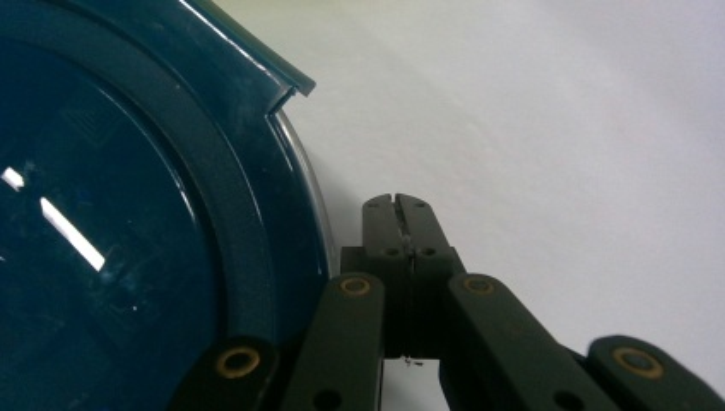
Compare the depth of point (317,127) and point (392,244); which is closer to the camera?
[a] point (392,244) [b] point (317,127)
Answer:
[a] point (392,244)
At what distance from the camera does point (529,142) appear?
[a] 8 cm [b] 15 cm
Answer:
[b] 15 cm
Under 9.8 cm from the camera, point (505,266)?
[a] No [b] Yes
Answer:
[a] No
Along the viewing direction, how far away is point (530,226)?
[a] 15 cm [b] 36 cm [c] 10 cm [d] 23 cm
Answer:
[a] 15 cm
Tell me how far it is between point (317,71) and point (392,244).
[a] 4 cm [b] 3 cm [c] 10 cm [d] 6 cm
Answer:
[c] 10 cm
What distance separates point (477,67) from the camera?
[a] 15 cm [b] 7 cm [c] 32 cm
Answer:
[a] 15 cm
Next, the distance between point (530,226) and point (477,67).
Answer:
7 cm
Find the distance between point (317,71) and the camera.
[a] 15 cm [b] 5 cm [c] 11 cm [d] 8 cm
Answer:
[a] 15 cm
